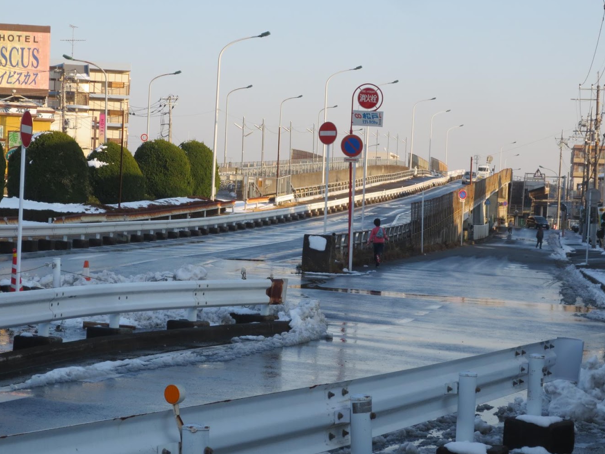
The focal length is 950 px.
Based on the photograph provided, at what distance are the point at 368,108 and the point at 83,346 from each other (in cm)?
1854

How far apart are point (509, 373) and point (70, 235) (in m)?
26.3

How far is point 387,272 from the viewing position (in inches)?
1081

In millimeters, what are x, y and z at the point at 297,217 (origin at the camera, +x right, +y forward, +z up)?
(-349, 60513, 608)

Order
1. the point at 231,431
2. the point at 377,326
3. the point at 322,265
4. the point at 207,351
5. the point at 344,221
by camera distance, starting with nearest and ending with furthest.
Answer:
the point at 231,431
the point at 207,351
the point at 377,326
the point at 322,265
the point at 344,221

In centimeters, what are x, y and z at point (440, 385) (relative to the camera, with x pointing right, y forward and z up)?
(87, 603, -100)

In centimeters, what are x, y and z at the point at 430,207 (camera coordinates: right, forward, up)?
(624, 4646, 95)

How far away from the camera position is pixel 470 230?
74358 mm

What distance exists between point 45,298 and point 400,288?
521 inches

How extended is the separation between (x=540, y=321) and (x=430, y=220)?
29.4 m

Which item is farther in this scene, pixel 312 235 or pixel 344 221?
pixel 344 221

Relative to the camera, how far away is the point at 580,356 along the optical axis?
7.61 metres

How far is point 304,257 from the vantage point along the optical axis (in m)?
25.4

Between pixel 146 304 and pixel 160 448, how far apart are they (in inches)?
302

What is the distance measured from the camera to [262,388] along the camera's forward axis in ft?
29.4

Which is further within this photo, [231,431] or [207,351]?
[207,351]

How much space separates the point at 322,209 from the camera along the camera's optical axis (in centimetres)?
6525

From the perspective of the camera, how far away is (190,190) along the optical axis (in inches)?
2296

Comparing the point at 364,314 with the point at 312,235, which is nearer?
the point at 364,314

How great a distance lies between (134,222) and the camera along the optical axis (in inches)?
1393

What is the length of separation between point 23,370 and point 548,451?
5056 mm

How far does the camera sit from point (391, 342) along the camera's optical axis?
12757 millimetres

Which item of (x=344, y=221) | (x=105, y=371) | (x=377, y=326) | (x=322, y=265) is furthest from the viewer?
(x=344, y=221)
